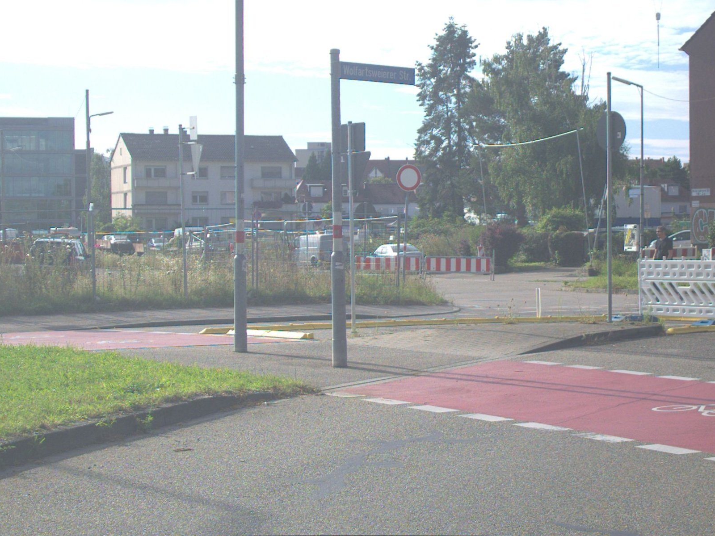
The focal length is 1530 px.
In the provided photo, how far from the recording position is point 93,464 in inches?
400

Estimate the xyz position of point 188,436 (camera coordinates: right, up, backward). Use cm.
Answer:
(-128, -127, -1167)

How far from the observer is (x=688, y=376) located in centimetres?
1675

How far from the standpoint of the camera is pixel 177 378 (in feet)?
49.6

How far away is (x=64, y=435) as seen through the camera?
1058 centimetres

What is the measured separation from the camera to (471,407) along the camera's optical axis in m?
13.5

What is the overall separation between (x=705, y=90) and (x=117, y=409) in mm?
56607

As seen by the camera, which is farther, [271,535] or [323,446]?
[323,446]

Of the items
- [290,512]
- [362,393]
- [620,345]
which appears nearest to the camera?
[290,512]

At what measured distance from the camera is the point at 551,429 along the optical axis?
479 inches

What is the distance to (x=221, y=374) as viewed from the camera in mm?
15545

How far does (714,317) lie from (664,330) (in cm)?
343

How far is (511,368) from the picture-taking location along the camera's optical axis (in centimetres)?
1747

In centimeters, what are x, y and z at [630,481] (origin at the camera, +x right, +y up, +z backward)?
(171, -133, -963)

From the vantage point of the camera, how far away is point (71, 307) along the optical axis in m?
29.1

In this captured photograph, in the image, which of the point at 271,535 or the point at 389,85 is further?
the point at 389,85

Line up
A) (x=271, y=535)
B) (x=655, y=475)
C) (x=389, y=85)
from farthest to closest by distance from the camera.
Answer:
1. (x=389, y=85)
2. (x=655, y=475)
3. (x=271, y=535)

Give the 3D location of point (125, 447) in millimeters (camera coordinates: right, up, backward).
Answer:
(-1666, -1285, -11016)

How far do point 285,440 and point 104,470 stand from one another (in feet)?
6.05

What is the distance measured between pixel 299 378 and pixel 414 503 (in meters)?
7.27

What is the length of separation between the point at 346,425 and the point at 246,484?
303 centimetres

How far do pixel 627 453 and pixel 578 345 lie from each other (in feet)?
30.7
